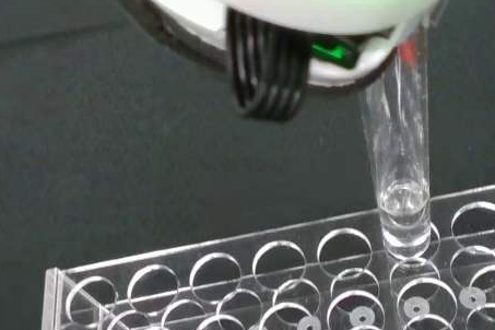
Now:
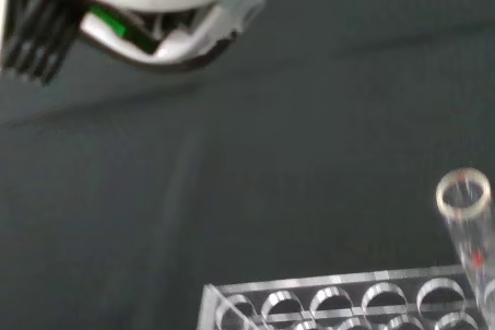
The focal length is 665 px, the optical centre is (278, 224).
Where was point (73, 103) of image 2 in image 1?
out of view
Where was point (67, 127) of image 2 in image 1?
out of view
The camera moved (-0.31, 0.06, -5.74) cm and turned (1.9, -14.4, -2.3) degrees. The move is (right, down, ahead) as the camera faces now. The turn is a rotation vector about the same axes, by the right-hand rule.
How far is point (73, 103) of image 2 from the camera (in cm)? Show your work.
Match in image 1: out of view, so can't triangulate
Estimated depth ≈ 58.2 cm
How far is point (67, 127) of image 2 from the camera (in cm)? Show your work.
Match in image 1: out of view, so can't triangulate
Estimated depth ≈ 56.8 cm
